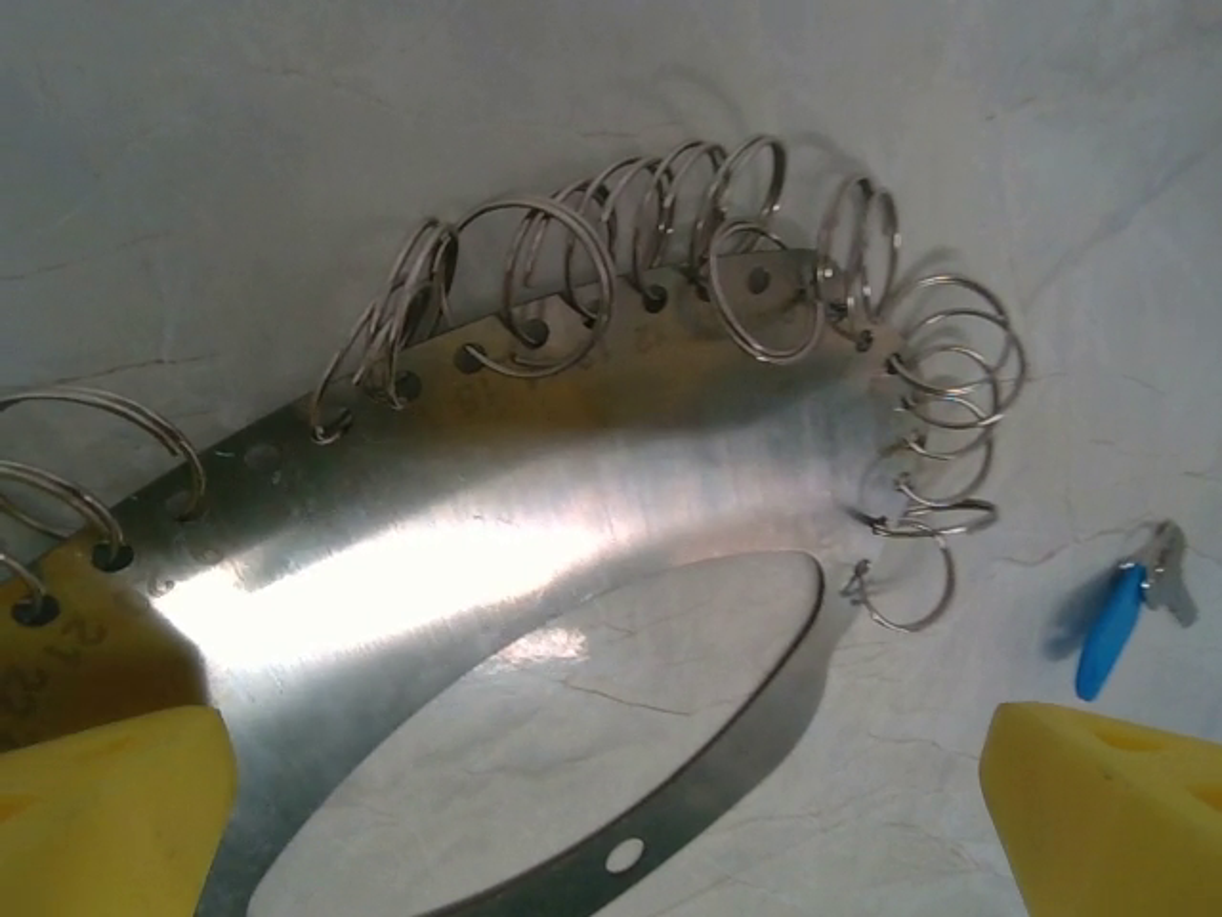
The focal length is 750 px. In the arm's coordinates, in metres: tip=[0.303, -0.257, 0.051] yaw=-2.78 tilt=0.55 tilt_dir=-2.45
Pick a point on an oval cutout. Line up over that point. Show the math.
Oval cutout: pixel (587, 711)
Where the gripper would land: (502, 632)
Offset right in the picture ≈ 0.016 m
Offset up in the picture ≈ -0.020 m
Picture right, in the arm's axes = (cos(yaw), sin(yaw)) = (cos(-2.78), sin(-2.78)) = (-0.935, -0.354)
Picture up, in the arm's axes = (-sin(yaw), cos(yaw)) = (0.354, -0.935)
Move = offset right * picture right + offset up * picture up = 0.016 * (-0.935, -0.354) + (-0.020) * (0.354, -0.935) = (-0.022, 0.013) m
Goal = tip + move = (0.303, -0.257) + (-0.022, 0.013) = (0.281, -0.244) m
Distance to move = sqrt((-0.022)^2 + 0.013^2) = 0.026 m
Lined up before the move (within 0.02 m)? 0.026 >= 0.02, so no
